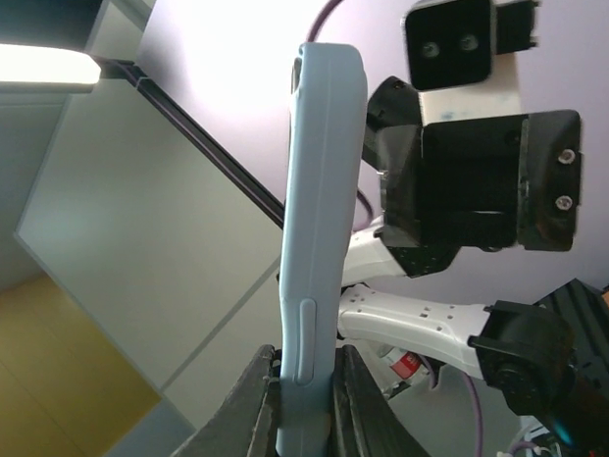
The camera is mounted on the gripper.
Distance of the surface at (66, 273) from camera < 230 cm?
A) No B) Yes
B) Yes
